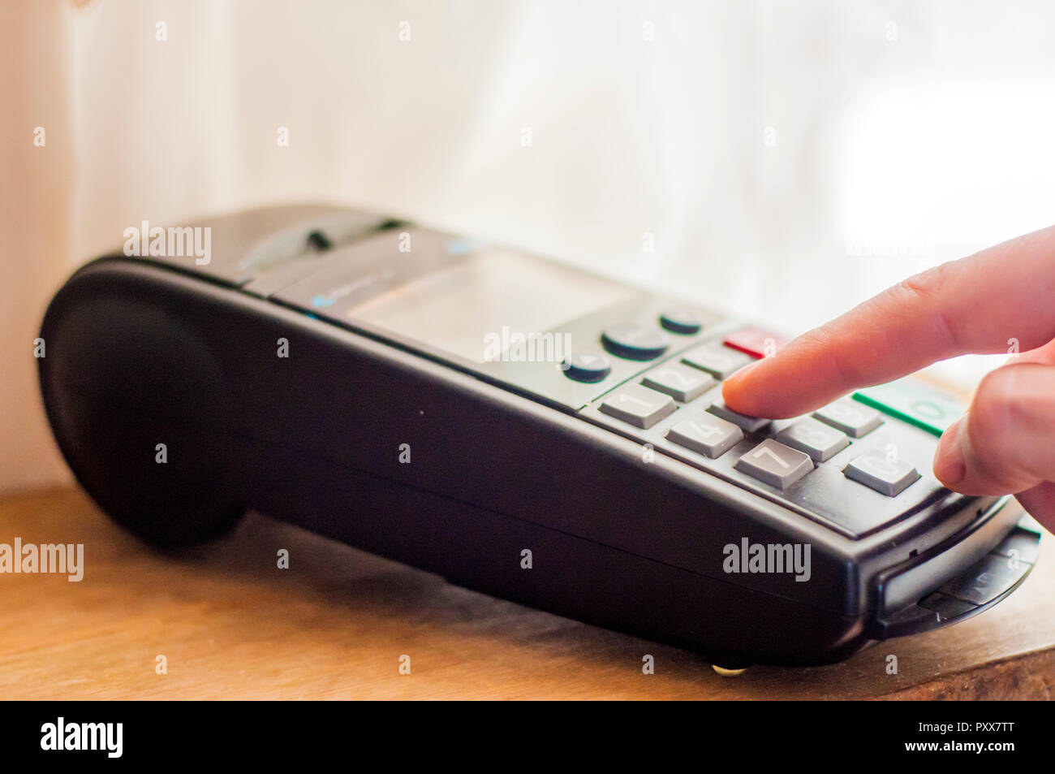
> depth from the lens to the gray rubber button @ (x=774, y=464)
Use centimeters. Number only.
27.9
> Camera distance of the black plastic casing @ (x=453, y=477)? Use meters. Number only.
0.294
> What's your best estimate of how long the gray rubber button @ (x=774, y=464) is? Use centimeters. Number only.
1.4
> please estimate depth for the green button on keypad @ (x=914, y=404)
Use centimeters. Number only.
31.7
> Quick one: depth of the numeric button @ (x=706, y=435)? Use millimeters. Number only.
285
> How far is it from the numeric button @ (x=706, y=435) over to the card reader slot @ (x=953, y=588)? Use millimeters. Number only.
52
